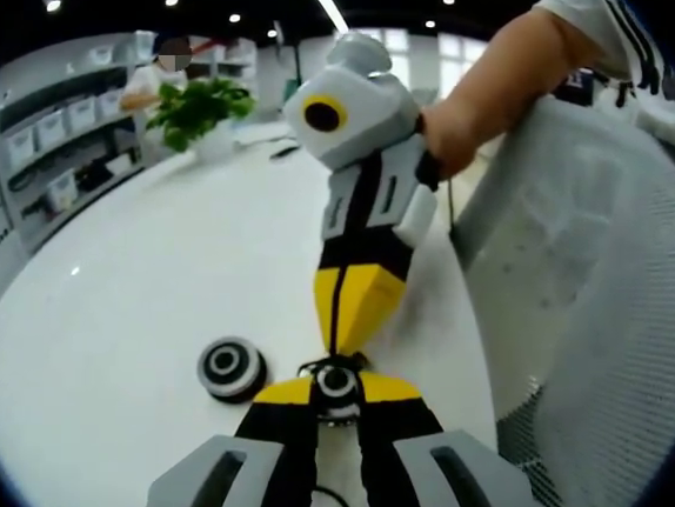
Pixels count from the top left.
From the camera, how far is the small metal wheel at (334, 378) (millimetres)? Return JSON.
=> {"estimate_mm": 123}
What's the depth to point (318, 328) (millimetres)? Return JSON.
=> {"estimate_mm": 171}
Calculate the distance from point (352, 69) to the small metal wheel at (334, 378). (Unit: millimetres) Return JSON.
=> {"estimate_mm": 180}
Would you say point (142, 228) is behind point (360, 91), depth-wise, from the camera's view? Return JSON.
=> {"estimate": true}
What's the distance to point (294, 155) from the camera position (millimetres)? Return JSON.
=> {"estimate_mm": 599}
